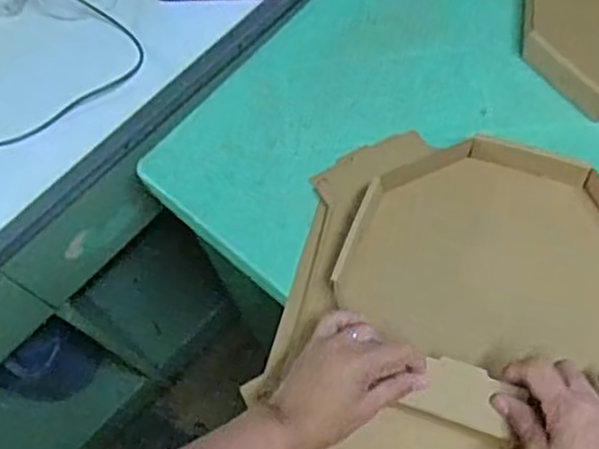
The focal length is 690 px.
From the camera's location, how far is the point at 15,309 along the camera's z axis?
78.5cm

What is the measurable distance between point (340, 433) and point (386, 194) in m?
0.239

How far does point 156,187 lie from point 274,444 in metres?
0.329

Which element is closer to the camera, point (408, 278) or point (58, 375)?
point (408, 278)

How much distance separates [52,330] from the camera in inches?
43.61

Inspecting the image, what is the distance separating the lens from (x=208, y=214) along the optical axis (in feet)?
2.284

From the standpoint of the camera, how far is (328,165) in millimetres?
707

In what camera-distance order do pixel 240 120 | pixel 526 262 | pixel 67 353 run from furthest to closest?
pixel 67 353
pixel 240 120
pixel 526 262

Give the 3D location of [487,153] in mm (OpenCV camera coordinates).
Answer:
(177, -67, 649)

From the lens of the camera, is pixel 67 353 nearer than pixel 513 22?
No

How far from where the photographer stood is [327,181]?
2.241ft

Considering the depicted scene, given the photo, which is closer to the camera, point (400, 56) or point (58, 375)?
point (400, 56)

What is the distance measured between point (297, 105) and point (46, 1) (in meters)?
0.327

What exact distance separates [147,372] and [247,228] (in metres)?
0.660

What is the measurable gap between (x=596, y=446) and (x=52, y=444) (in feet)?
3.414

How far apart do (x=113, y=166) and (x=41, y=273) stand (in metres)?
0.149

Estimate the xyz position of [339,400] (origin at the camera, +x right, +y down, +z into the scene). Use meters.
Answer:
(0.029, 0.127, 0.499)

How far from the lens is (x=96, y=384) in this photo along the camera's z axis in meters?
1.233

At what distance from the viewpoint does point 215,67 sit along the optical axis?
760mm

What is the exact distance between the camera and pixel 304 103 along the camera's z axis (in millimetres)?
734

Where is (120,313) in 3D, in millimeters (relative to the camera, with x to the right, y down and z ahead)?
(-341, 170, 1325)

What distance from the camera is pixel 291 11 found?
78.1 centimetres

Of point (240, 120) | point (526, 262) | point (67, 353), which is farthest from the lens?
point (67, 353)
